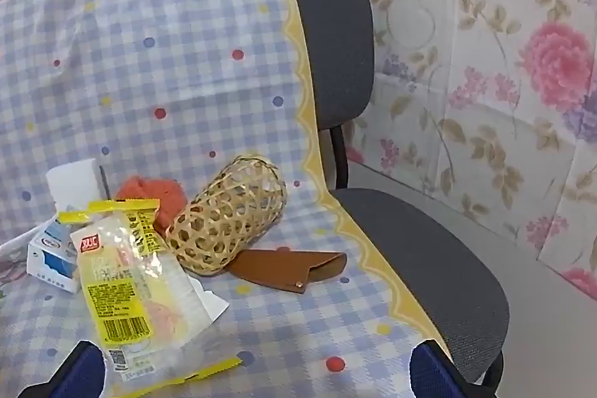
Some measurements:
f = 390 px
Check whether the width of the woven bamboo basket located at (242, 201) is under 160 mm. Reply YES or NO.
YES.

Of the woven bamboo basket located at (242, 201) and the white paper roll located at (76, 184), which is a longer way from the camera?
The white paper roll.

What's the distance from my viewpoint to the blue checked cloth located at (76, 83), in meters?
0.430 m.

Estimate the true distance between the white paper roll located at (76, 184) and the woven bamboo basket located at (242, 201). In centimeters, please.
22.7 cm.

